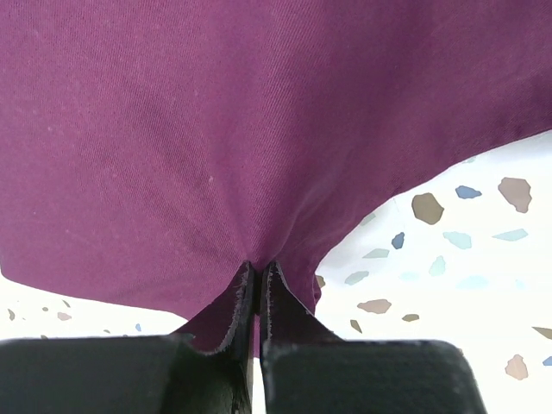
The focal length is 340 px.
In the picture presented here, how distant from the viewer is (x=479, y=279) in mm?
186

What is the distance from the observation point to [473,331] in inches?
7.93

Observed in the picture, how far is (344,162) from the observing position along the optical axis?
0.139 meters

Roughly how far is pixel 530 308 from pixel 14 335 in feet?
1.605

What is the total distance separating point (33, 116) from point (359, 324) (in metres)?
0.226

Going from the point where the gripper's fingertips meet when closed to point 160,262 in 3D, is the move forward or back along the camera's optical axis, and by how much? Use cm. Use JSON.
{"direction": "forward", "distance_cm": 2.4}

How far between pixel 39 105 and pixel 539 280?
27.5 cm

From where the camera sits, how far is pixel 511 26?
5.13 inches

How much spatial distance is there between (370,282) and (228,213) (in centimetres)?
10.9

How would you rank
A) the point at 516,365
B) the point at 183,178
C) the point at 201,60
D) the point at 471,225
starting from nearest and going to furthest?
the point at 201,60 < the point at 183,178 < the point at 471,225 < the point at 516,365

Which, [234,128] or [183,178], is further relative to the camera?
[183,178]

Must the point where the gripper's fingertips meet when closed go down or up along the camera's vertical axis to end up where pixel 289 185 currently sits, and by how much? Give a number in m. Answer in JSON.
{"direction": "up", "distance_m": 0.033}

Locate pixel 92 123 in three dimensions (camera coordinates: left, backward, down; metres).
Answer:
(0.091, -0.161, -0.042)

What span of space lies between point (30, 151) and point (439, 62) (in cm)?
20.9

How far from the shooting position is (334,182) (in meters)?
0.142

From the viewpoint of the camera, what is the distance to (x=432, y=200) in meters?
0.176

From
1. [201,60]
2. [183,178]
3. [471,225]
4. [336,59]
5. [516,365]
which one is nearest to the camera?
[336,59]

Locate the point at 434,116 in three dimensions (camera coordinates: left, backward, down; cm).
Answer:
(-6.8, -14.8, -4.2)

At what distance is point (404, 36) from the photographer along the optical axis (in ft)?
0.397

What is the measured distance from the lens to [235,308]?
92 millimetres

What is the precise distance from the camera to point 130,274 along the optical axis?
0.602 feet

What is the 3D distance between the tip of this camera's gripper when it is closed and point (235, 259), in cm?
1.8

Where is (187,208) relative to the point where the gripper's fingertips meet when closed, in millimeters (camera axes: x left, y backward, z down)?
(36, -9, -25)

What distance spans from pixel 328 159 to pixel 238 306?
0.215ft

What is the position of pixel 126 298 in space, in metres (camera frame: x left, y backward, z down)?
(0.090, -0.194, 0.052)

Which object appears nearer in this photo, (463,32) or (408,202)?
(463,32)

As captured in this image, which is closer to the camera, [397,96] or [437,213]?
[397,96]
